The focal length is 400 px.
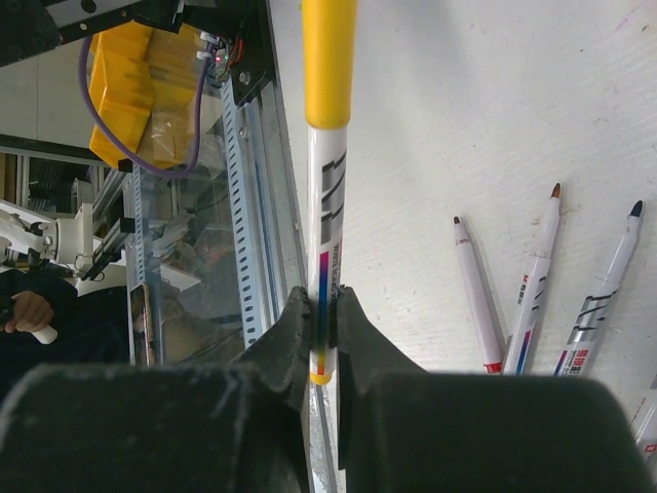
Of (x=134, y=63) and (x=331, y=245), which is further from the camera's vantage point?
(x=134, y=63)

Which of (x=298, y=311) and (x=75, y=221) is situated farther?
(x=75, y=221)

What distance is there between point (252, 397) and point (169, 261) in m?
0.638

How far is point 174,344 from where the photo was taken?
0.598 meters

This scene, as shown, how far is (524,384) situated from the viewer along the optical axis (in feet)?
0.112

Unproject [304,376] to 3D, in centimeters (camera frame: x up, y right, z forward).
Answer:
(-2.3, -0.5, 7.1)

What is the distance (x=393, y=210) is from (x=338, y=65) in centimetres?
19.2

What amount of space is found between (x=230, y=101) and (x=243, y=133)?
0.062 metres

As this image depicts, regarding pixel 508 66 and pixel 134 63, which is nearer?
pixel 508 66

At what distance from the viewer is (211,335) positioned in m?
0.501

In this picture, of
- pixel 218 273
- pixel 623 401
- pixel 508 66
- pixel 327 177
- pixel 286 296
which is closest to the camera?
pixel 327 177

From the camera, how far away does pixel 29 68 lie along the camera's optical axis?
232.9cm

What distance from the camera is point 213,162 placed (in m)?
0.511

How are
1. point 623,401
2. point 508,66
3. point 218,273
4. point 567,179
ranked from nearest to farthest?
point 623,401
point 567,179
point 508,66
point 218,273

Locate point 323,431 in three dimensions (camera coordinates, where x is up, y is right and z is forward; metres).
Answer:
(-0.147, -0.005, 0.322)

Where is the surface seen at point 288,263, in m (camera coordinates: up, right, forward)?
(-0.013, -0.038, 0.368)

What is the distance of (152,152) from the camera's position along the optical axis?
0.709 m

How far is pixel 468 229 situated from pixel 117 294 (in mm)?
1090

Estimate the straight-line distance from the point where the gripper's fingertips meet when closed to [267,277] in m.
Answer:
0.251

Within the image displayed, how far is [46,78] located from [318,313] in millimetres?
2995

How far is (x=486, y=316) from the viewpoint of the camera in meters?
0.216

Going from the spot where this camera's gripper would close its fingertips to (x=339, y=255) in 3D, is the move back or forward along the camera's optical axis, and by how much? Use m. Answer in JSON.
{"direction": "back", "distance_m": 0.031}

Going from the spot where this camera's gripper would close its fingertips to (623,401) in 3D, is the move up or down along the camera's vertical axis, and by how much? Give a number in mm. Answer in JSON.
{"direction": "down", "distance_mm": 48}

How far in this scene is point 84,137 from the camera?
2.450 m

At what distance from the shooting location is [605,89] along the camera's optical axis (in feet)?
0.592

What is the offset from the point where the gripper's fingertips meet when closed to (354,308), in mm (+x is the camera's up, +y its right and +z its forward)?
(0, 9, -30)

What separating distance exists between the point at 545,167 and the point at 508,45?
0.072 meters
